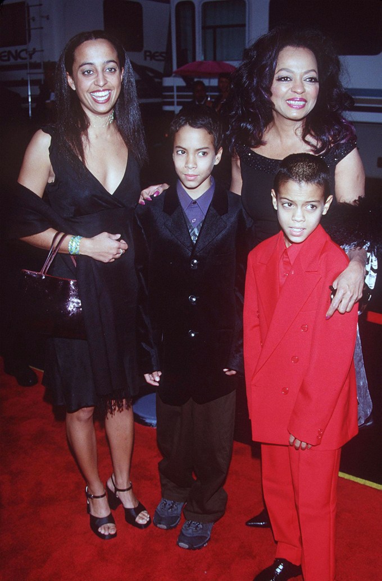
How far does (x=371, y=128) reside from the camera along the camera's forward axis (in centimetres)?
656

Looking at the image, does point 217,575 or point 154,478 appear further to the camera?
point 154,478

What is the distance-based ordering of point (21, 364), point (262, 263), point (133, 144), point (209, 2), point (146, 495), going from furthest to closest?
point (209, 2), point (21, 364), point (146, 495), point (133, 144), point (262, 263)

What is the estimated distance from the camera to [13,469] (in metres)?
2.68

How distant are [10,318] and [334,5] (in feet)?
19.3

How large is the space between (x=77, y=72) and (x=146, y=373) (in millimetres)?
1209

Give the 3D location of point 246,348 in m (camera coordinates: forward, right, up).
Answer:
(1.86, 0.20, -0.21)

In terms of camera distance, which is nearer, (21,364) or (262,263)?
(262,263)

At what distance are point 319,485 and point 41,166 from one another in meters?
1.51

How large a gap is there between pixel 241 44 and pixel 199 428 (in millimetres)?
6878

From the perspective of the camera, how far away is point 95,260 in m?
1.98

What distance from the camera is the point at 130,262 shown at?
81.9 inches

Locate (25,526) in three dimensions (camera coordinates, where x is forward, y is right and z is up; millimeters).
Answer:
(2312, -750, -1073)

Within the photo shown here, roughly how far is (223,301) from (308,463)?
655mm

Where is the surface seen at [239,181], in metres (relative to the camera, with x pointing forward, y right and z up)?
(2.25, 0.21, 0.48)

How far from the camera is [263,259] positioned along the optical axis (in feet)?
5.83

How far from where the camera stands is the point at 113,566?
2.12 m

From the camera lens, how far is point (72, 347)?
2059 mm

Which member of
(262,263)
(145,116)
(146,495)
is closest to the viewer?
(262,263)

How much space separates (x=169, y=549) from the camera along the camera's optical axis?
7.23 ft

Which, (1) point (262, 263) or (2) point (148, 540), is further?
(2) point (148, 540)

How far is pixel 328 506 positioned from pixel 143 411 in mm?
1564

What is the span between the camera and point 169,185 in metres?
2.07
